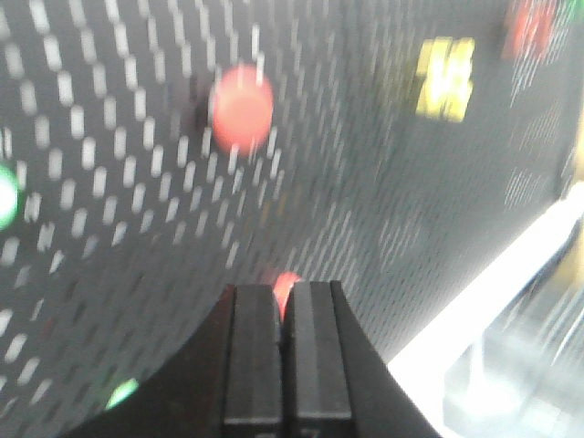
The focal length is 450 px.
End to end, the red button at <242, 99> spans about 5 centimetres.
